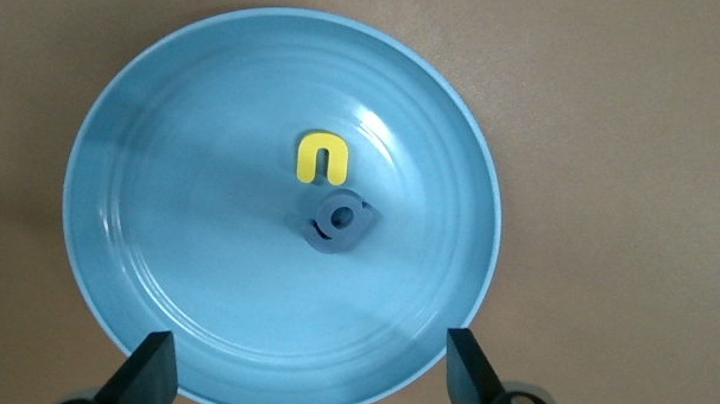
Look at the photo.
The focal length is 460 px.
- remaining TCP advance to the sky blue plate near 188,207 (centimetres): 6.2
- remaining TCP advance to the yellow arch-shaped letter near 314,141 (centimetres): 5.5
- horizontal and vertical fingertip correction for the sky blue plate near 188,207 (centimetres; count right and up as positive): -6.3, 3.4
- the yellow arch-shaped letter near 314,141 vertical alignment error from the gripper's centerline, hand camera (centimetres; positive means up): 6.6
